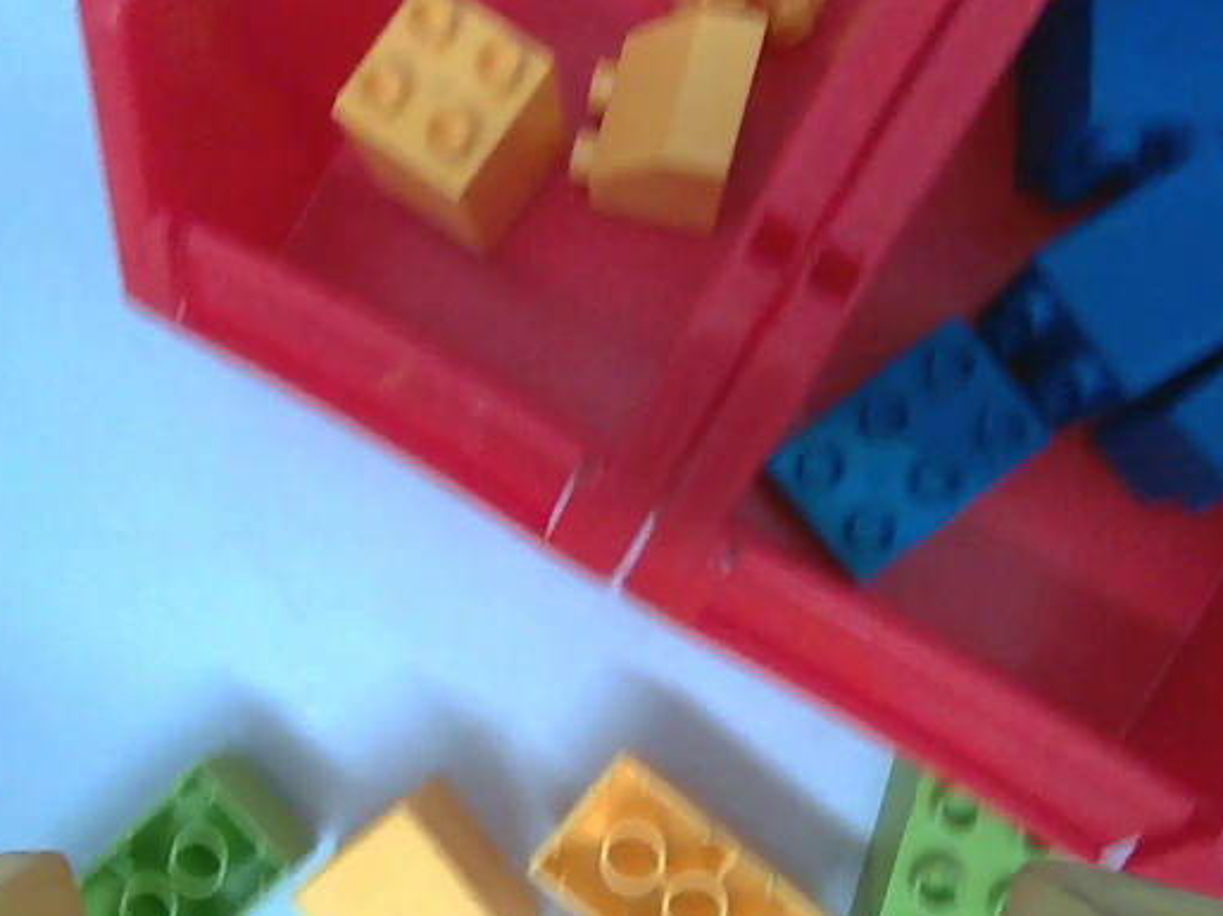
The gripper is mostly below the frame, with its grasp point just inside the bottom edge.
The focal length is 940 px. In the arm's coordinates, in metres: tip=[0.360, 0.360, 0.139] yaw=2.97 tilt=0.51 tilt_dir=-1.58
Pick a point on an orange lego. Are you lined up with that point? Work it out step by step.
Orange lego: pixel (638, 864)
Spot straight below the gripper: (589, 735)
Gap right in the picture ≈ 0.011 m
Gap up in the picture ≈ -0.024 m
Picture right, in the arm's axes = (cos(yaw), sin(yaw)) = (cos(2.97), sin(2.97)) = (-0.985, 0.171)
Picture up, in the arm's axes = (-sin(yaw), cos(yaw)) = (-0.171, -0.985)
Move = gap right × picture right + gap up × picture up = 0.011 × (-0.985, 0.171) + (-0.024) × (-0.171, -0.985) = (-0.007, 0.026) m
New position = tip + move = (0.360, 0.360) + (-0.007, 0.026) = (0.353, 0.386) m
Distance to move = √((-0.007)² + 0.026²) = 0.027 m
Lined up (within 0.02 m)? 0.027 ≥ 0.02, so no
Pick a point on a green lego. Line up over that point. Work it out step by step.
Green lego: pixel (227, 836)
Spot straight below the gripper: (589, 735)
Gap right in the picture ≈ -0.079 m
Gap up in the picture ≈ -0.021 m
Picture right, in the arm's axes = (cos(yaw), sin(yaw)) = (cos(2.97), sin(2.97)) = (-0.985, 0.171)
Picture up, in the arm's axes = (-sin(yaw), cos(yaw)) = (-0.171, -0.985)
Move = gap right × picture right + gap up × picture up = -0.079 × (-0.985, 0.171) + (-0.021) × (-0.171, -0.985) = (0.081, 0.007) m
New position = tip + move = (0.360, 0.360) + (0.081, 0.007) = (0.441, 0.367) m
Distance to move = √(0.081² + 0.007²) = 0.081 m
Lined up to begin with (within 0.02 m)? 0.081 ≥ 0.02, so no
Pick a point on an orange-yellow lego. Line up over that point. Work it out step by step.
Orange-yellow lego: pixel (422, 912)
Spot straight below the gripper: (589, 735)
Gap right in the picture ≈ -0.032 m
Gap up in the picture ≈ -0.032 m
Picture right, in the arm's axes = (cos(yaw), sin(yaw)) = (cos(2.97), sin(2.97)) = (-0.985, 0.171)
Picture up, in the arm's axes = (-sin(yaw), cos(yaw)) = (-0.171, -0.985)
Move = gap right × picture right + gap up × picture up = -0.032 × (-0.985, 0.171) + (-0.032) × (-0.171, -0.985) = (0.037, 0.026) m
New position = tip + move = (0.360, 0.360) + (0.037, 0.026) = (0.397, 0.386) m
Distance to move = √(0.037² + 0.026²) = 0.045 m
Lined up to begin with (within 0.02 m)? 0.045 ≥ 0.02, so no
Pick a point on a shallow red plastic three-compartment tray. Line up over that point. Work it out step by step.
Shallow red plastic three-compartment tray: pixel (1076, 650)
Spot straight below the gripper: (589, 735)
Gap right in the picture ≈ 0.106 m
Gap up in the picture ≈ 0.020 m
Picture right, in the arm's axes = (cos(yaw), sin(yaw)) = (cos(2.97), sin(2.97)) = (-0.985, 0.171)
Picture up, in the arm's axes = (-sin(yaw), cos(yaw)) = (-0.171, -0.985)
Move = gap right × picture right + gap up × picture up = 0.106 × (-0.985, 0.171) + 0.020 × (-0.171, -0.985) = (-0.108, -0.002) m
New position = tip + move = (0.360, 0.360) + (-0.108, -0.002) = (0.252, 0.358) m
Distance to move = √((-0.108)² + (-0.002)²) = 0.108 m
Lined up to begin with (within 0.02 m)? 0.108 ≥ 0.02, so no
